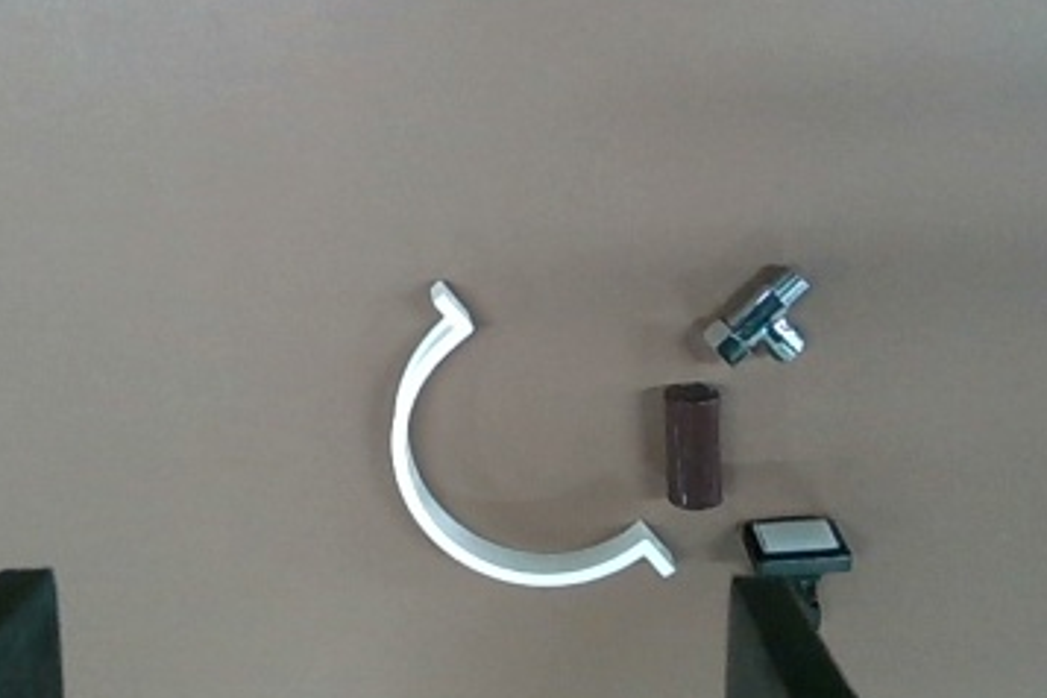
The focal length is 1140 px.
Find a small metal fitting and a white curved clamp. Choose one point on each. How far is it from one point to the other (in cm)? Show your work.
Small metal fitting: pixel (758, 327), depth ≈ 58.9 cm
White curved clamp: pixel (535, 570), depth ≈ 61.3 cm
Difference across the image ≈ 17.6 cm
Depth difference = 61.3 − 58.9 = 2.4 cm
Distance = √(difference across the image² + depth difference²) = √(17.6² + 2.4²) = 17.8 cm
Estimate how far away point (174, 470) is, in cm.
62.4
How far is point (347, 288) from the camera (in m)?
0.605
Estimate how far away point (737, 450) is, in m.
0.620
